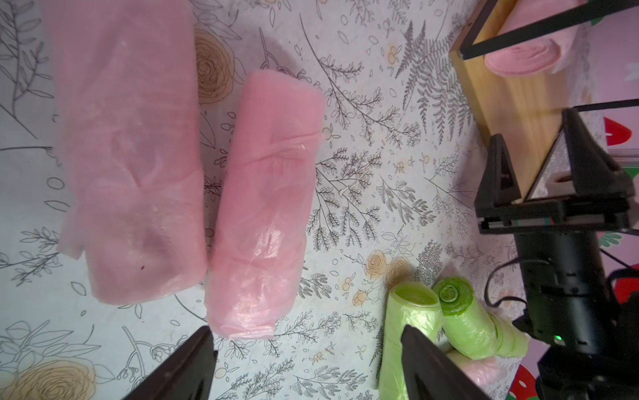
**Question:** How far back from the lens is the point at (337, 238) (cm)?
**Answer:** It's about 20.9 cm away.

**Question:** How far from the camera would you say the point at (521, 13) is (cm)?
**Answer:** Depth: 23.1 cm.

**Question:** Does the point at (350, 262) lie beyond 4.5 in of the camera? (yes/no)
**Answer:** yes

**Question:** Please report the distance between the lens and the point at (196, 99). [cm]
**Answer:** Somewhere near 11.3 cm.

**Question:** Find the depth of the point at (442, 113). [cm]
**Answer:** The depth is 24.5 cm.

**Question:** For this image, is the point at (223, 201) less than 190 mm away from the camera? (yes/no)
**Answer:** yes

